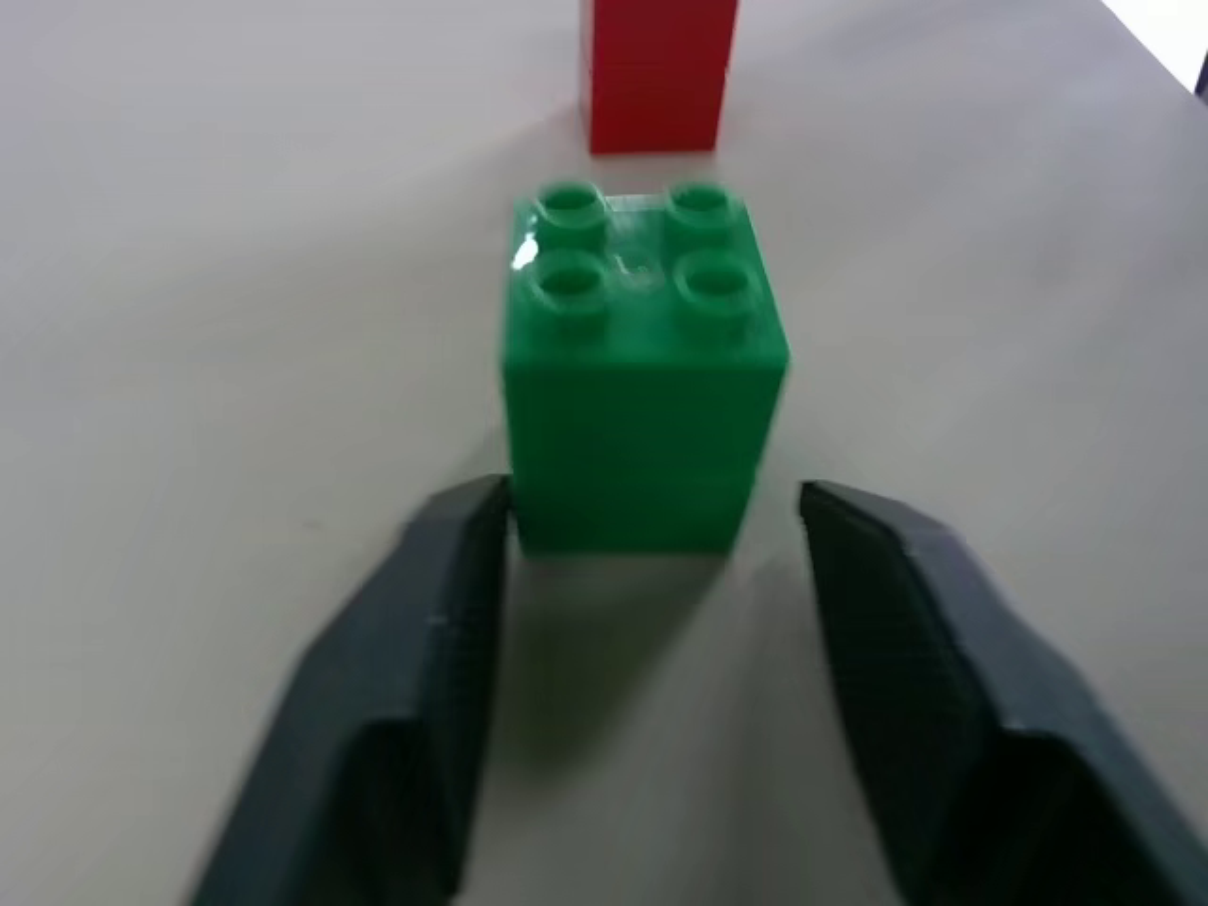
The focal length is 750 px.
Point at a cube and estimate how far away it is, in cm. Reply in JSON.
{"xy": [642, 380], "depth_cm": 8.2}
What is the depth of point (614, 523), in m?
0.103
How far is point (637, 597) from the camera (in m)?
0.101
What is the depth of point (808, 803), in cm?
8.2
